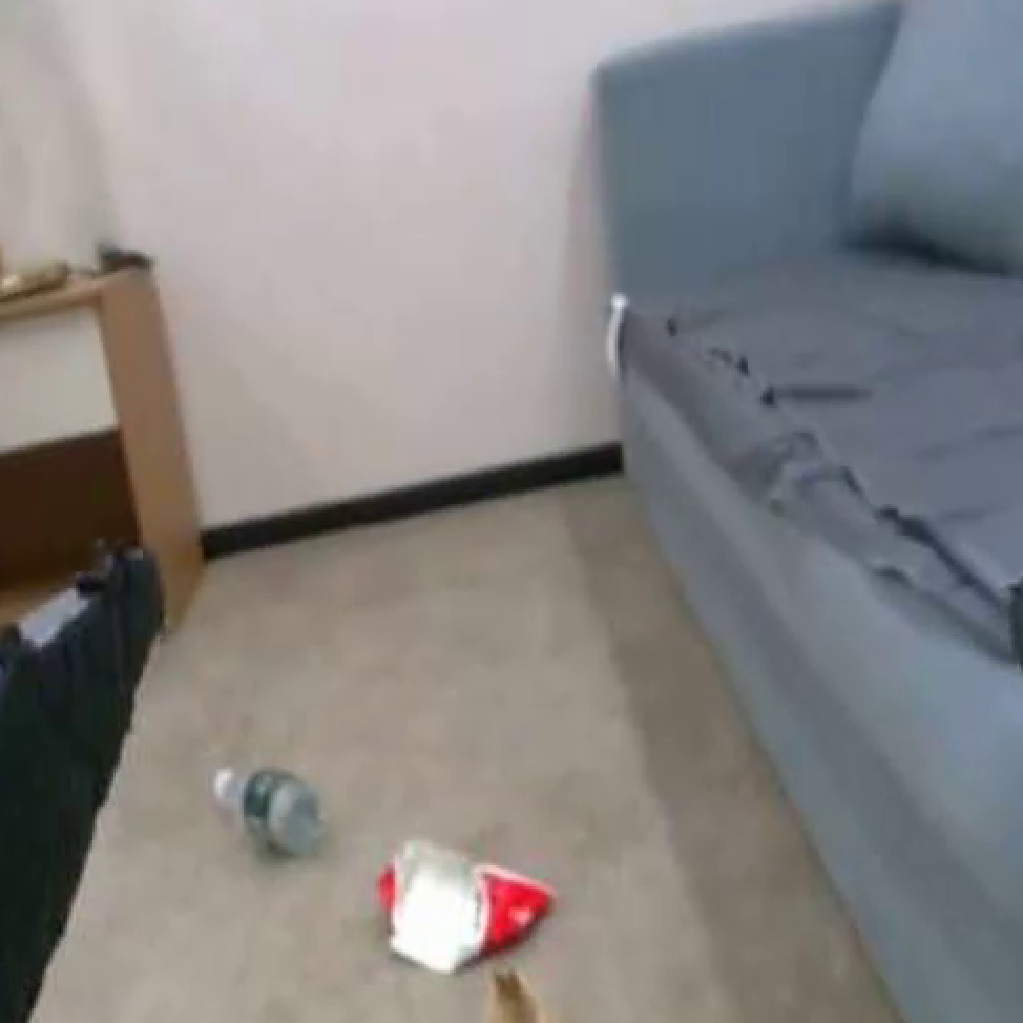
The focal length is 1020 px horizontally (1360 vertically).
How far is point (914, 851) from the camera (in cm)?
68.2
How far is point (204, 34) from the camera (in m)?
1.778
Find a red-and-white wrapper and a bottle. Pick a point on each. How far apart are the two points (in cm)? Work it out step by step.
Red-and-white wrapper: pixel (456, 910), depth ≈ 94.1 cm
Bottle: pixel (276, 805), depth ≈ 108.7 cm
Difference across the image ≈ 20.4 cm
Depth difference = 108.7 - 94.1 = 14.6 cm
Straight-line distance = sqrt(difference across the image^2 + depth difference^2) = sqrt(20.4^2 + 14.6^2) = 25.1 cm
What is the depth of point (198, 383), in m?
1.916
